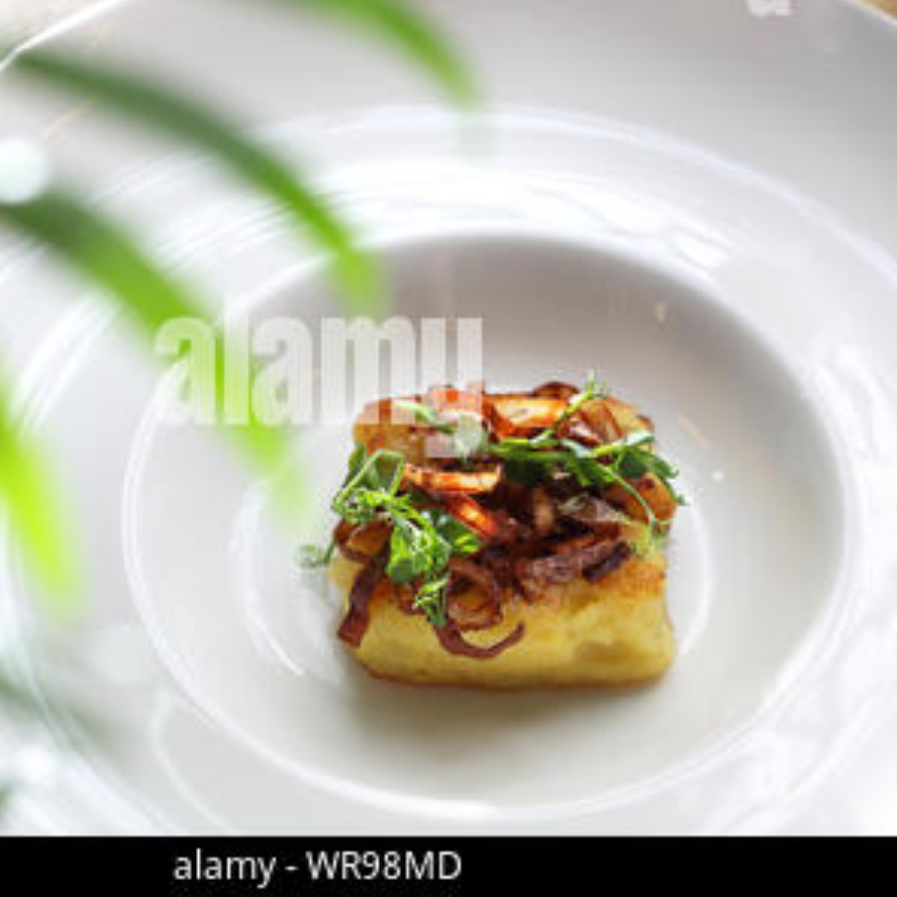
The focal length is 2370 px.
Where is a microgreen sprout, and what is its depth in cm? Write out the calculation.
Position in the image: (407, 528)
Edges: (350, 465), (443, 622)
Size in pixels = sqrt((443 - 350)^2 + (622 - 465)^2) = 182 px
Physical size: about 3.4 cm
Depth = focal length * physical size / size in pixels = 2370 * 3.4 / 182 = 44.3 cm
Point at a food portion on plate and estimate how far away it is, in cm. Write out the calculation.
Position in the image: (504, 540)
Edges: (334, 531), (662, 546)
Size in pixels = sqrt((662 - 334)^2 + (546 - 531)^2) = 328 px
Physical size: about 6.2 cm
Depth = focal length * physical size / size in pixels = 2370 * 6.2 / 328 = 44.8 cm
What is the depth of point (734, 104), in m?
0.485
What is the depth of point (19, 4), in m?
0.551
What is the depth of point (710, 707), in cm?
44.1
